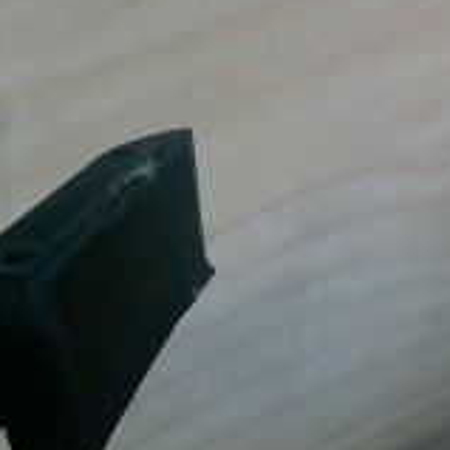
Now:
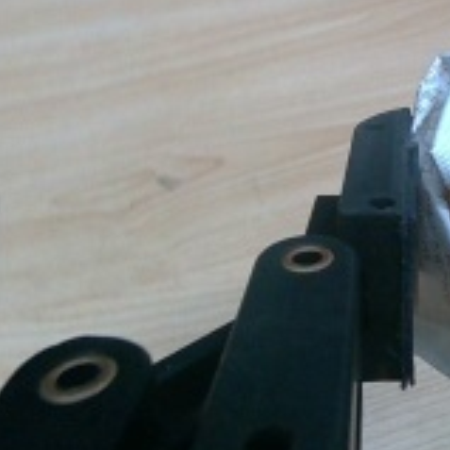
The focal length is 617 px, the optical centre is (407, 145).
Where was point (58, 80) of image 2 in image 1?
out of view
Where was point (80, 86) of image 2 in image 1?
out of view
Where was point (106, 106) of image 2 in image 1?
out of view
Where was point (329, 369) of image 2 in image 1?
on the gripper
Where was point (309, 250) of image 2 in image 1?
on the gripper
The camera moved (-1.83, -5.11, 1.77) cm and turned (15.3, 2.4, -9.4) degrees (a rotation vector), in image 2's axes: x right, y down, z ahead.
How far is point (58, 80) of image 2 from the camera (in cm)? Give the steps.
In image 1: out of view, so can't triangulate
Estimated depth ≈ 27.6 cm
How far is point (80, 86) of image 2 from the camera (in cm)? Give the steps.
In image 1: out of view, so can't triangulate
Estimated depth ≈ 27.3 cm
